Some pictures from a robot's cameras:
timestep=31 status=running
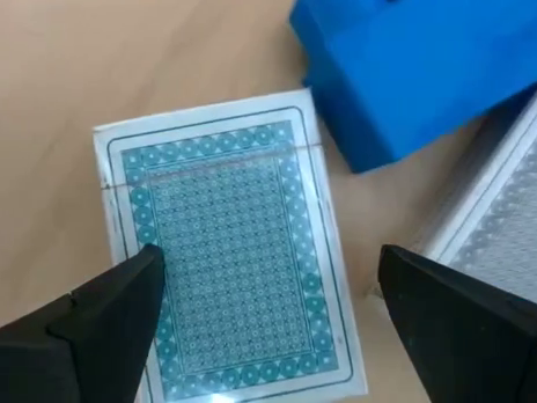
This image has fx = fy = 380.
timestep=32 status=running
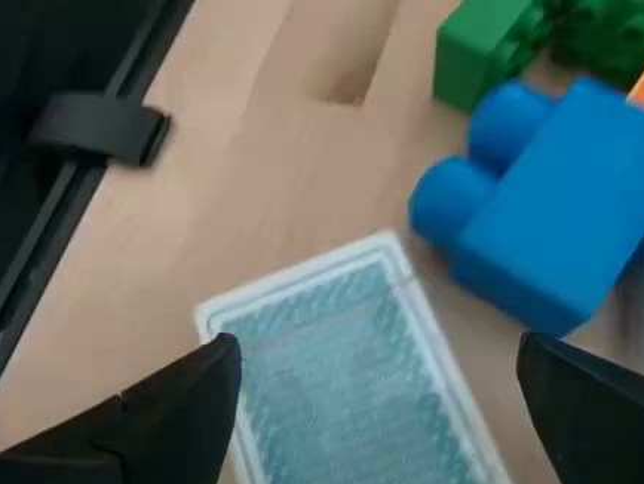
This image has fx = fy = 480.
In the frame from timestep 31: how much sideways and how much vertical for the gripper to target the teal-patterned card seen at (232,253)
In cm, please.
left: 1 centimeter, then up: 0 centimeters
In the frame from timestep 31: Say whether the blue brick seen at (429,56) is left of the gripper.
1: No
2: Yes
1
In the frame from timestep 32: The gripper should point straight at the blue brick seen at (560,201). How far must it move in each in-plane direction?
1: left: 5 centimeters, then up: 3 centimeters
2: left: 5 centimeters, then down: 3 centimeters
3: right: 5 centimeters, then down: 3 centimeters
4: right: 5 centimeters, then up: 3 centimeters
4
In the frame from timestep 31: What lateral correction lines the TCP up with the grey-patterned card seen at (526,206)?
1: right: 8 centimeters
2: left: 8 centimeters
1
